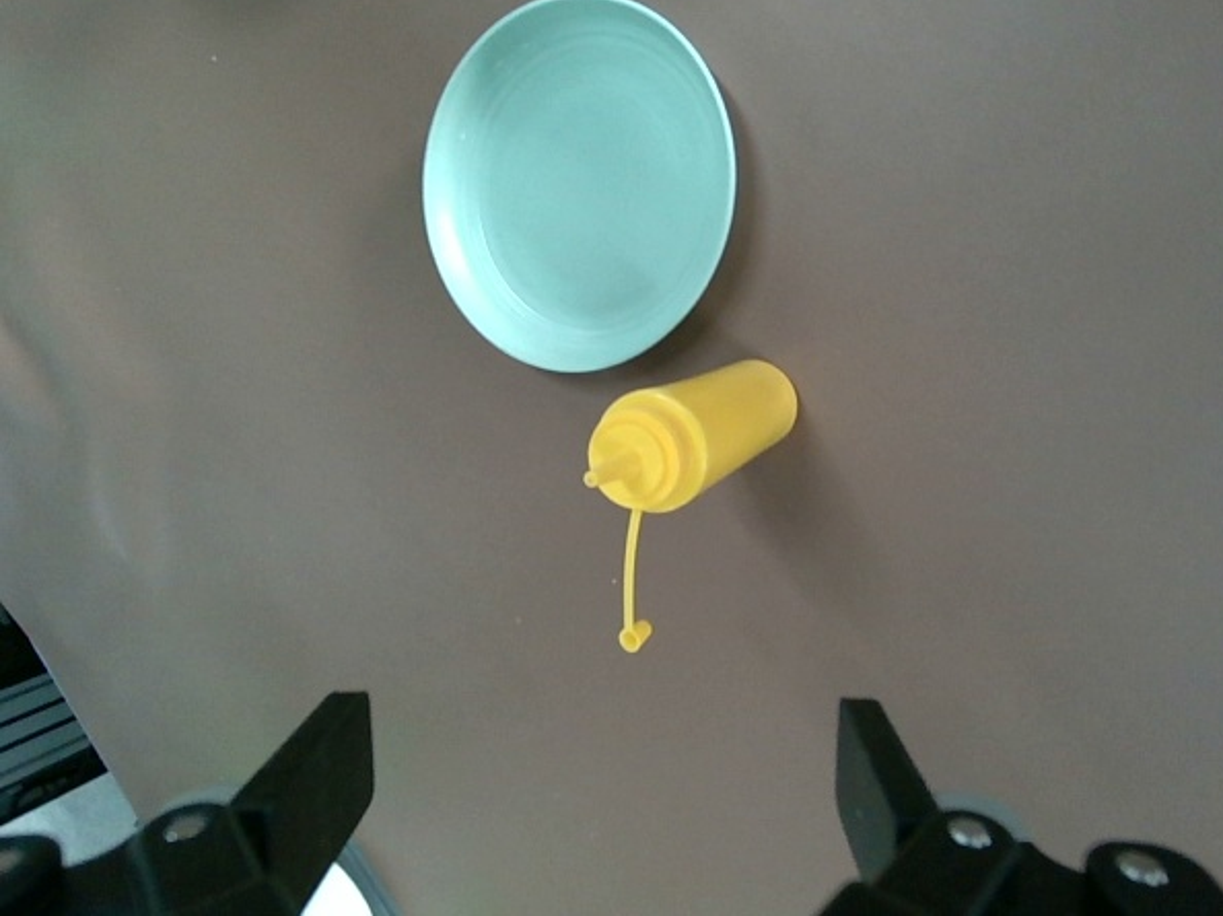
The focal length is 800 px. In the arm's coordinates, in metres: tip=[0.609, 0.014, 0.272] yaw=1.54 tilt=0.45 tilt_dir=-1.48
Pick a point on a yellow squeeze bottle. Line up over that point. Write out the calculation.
Yellow squeeze bottle: at (670, 441)
Going straight down, the gripper lands at: (869, 461)
Gap right in the image ≈ -0.044 m
Gap up in the image ≈ 0.033 m
Image right, in the arm's axes = (cos(yaw), sin(yaw)) = (cos(1.54), sin(1.54)) = (0.031, 1.000)
Image up, in the arm's axes = (-sin(yaw), cos(yaw)) = (-1.000, 0.031)
Move = gap right * image right + gap up * image up = -0.044 * (0.031, 1.000) + 0.033 * (-1.000, 0.031) = (-0.034, -0.043) m
Target = tip + move = (0.609, 0.014) + (-0.034, -0.043) = (0.575, -0.029) m
Distance to move = sqrt((-0.034)^2 + (-0.043)^2) = 0.055 m
Already lined up (within 0.02 m)? 0.055 >= 0.02, so no
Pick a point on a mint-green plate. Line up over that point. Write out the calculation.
Mint-green plate: at (579, 180)
Going straight down, the gripper lands at: (869, 461)
Gap right in the image ≈ -0.167 m
Gap up in the image ≈ 0.149 m
Image right, in the arm's axes = (cos(yaw), sin(yaw)) = (cos(1.54), sin(1.54)) = (0.031, 1.000)
Image up, in the arm's axes = (-sin(yaw), cos(yaw)) = (-1.000, 0.031)
Move = gap right * image right + gap up * image up = -0.167 * (0.031, 1.000) + 0.149 * (-1.000, 0.031) = (-0.154, -0.162) m
Target = tip + move = (0.609, 0.014) + (-0.154, -0.162) = (0.455, -0.148) m
Distance to move = sqrt((-0.154)^2 + (-0.162)^2) = 0.224 m
Already lined up (within 0.02 m)? 0.224 >= 0.02, so no
